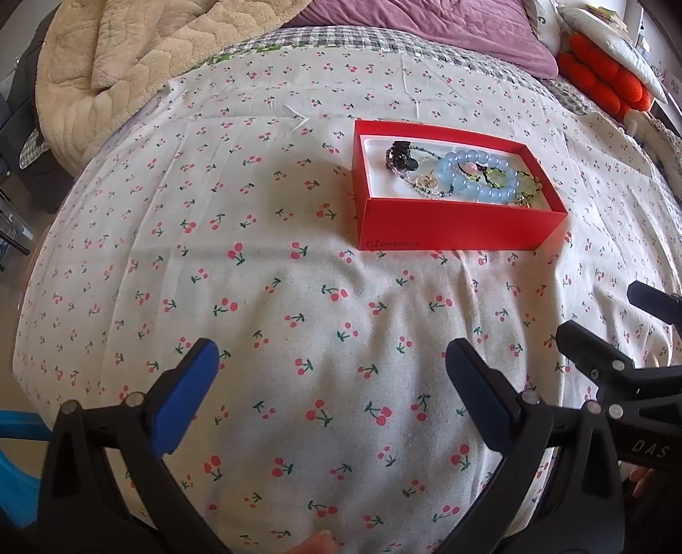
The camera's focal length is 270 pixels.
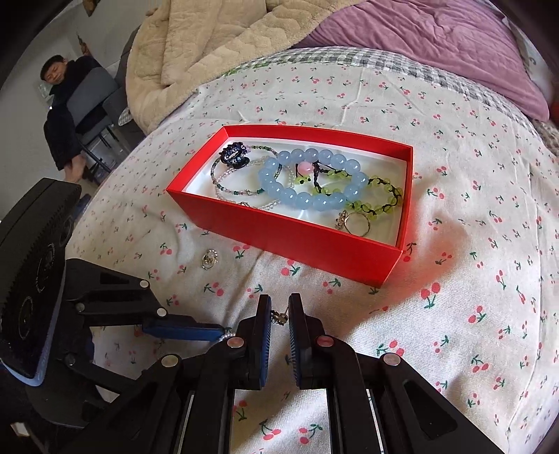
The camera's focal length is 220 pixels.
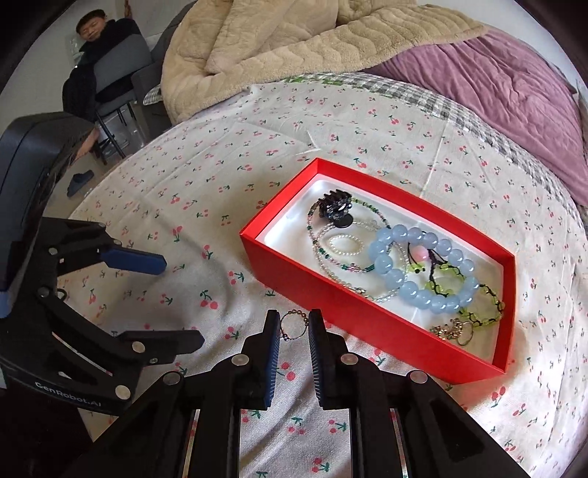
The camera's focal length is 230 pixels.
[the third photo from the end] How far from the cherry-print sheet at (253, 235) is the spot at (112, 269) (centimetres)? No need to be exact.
approximately 16 cm
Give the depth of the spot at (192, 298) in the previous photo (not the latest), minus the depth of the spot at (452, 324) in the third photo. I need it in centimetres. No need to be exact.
6 cm
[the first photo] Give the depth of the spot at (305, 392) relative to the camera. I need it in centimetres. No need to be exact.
approximately 15 cm
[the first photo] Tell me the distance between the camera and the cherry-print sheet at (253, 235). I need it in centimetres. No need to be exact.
approximately 20 cm
